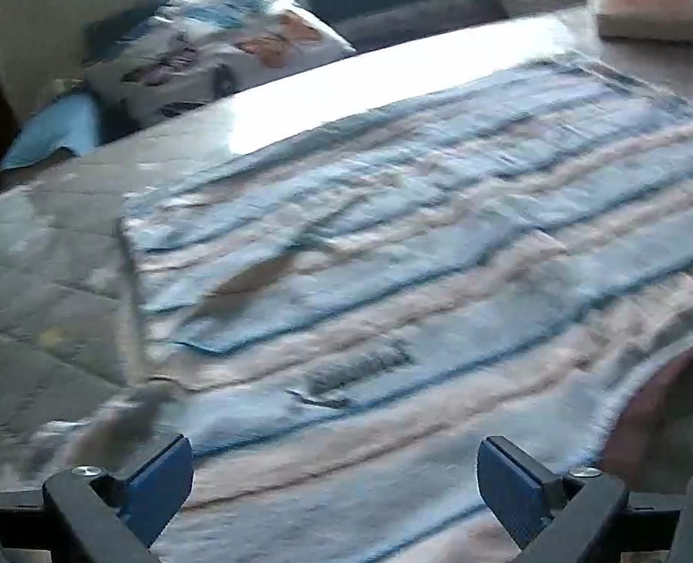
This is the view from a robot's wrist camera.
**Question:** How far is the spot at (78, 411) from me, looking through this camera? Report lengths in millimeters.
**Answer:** 257 mm

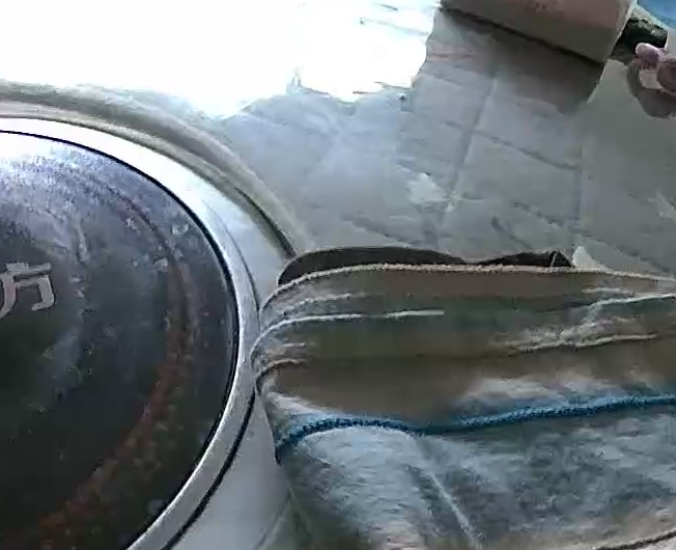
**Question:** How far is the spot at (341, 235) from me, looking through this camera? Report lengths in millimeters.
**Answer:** 275 mm

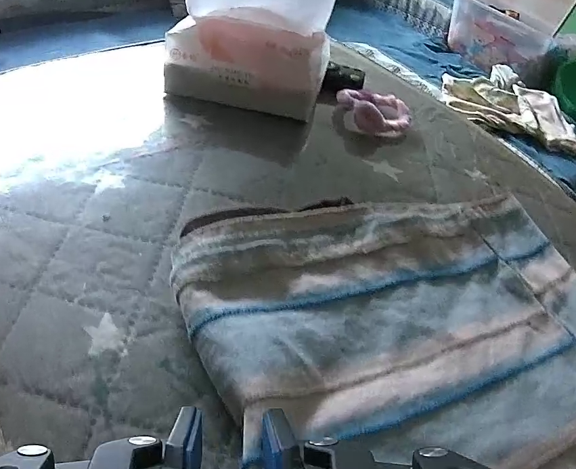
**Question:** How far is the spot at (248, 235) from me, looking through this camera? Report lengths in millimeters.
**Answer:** 236 mm

